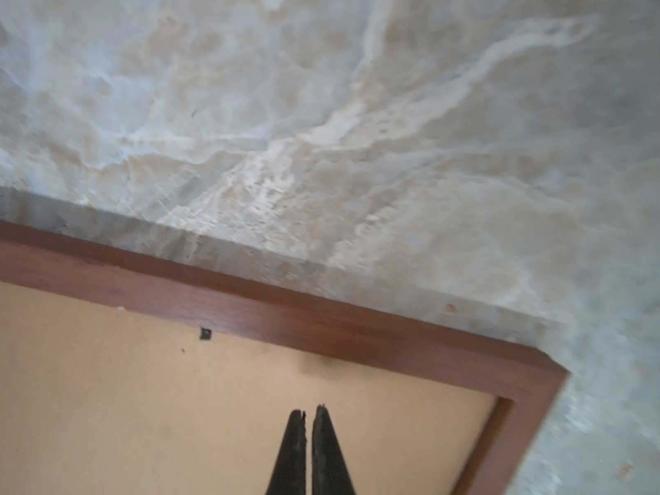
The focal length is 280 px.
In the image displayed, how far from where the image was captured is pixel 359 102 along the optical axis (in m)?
0.098

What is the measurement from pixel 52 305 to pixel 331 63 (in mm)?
134

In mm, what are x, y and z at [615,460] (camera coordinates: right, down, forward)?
(135, 94, 134)

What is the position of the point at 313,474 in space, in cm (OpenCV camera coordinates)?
(-0.4, 5.5, 6.8)

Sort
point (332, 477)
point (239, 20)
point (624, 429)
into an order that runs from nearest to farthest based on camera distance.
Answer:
point (332, 477) → point (239, 20) → point (624, 429)

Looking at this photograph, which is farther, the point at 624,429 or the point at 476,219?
the point at 624,429

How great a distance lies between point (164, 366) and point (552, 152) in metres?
0.166

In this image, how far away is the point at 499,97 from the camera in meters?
0.099

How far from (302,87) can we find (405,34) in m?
0.036

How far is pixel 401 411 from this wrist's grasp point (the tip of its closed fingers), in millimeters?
47

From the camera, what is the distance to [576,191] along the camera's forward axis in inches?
4.21

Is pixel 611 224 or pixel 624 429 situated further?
pixel 624 429

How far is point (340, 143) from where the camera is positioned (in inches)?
3.95

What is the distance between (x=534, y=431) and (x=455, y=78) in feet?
0.430

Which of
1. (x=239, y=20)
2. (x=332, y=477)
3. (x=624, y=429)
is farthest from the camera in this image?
(x=624, y=429)

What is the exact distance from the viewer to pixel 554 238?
110mm

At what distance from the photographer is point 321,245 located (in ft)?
0.354

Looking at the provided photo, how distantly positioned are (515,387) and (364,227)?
82mm

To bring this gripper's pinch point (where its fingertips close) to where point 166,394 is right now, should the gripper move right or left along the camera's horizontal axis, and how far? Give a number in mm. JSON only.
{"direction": "left", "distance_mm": 64}

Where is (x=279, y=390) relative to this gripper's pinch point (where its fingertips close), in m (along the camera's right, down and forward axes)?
(-0.015, 0.002, 0.024)

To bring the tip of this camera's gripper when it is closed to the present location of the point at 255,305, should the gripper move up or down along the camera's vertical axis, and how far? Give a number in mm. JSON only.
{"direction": "up", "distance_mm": 36}

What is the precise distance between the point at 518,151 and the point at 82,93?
0.500 ft

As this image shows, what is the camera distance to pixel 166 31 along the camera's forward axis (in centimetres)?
9.1

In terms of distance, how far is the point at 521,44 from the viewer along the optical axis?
9.7 cm

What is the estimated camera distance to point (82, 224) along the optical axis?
0.338 feet

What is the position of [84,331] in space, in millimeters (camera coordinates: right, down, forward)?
(-99, 32, 104)

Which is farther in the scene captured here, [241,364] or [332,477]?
[241,364]
